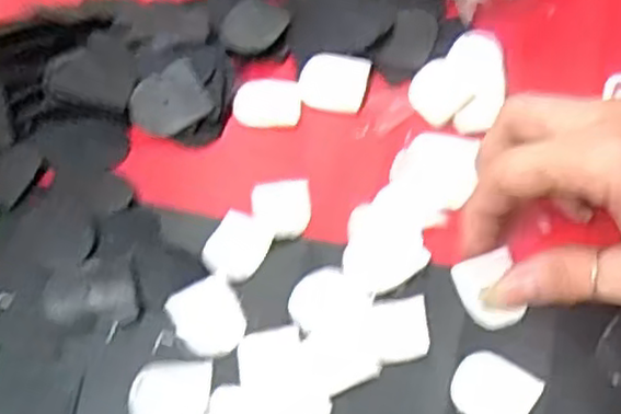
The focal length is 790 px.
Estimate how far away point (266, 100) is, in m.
0.36
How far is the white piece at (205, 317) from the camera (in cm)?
30.8
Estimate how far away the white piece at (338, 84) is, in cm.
36.9
